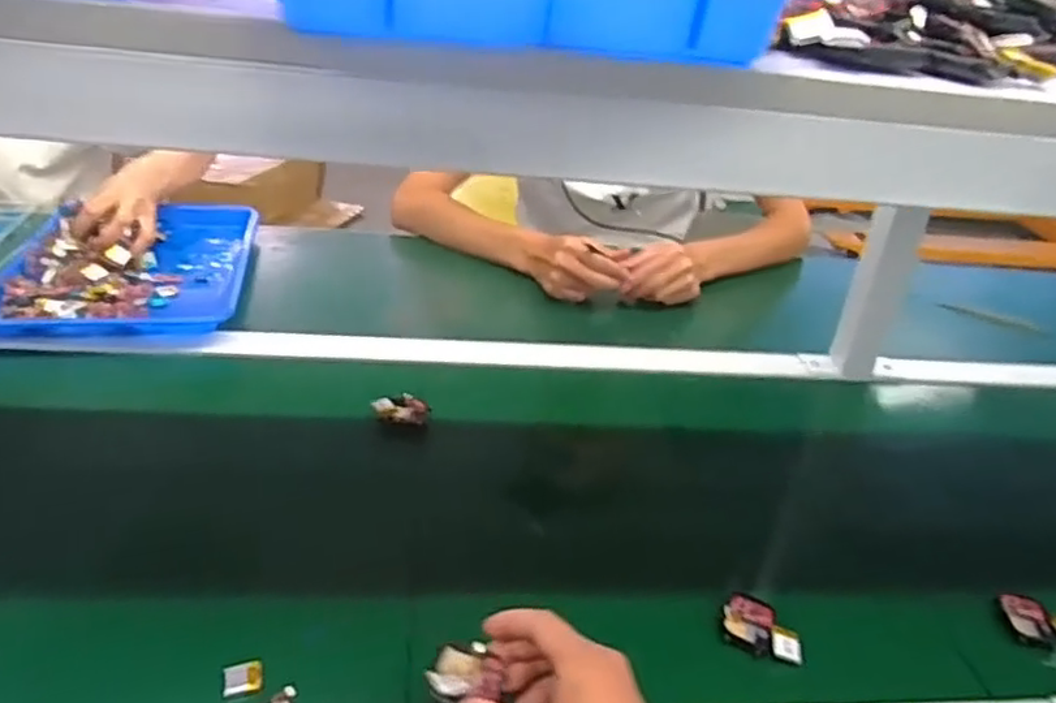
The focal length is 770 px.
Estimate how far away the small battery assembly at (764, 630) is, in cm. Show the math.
Opposite edges: (721, 611), (803, 652)
Actual span ≈ 6.9 cm
Span in the image = √((803 − 721)² + (652 − 611)²) = 92 px
Depth = focal length × actual span ÷ span in the image = 770 × 6.9 ÷ 92 = 57.8 cm
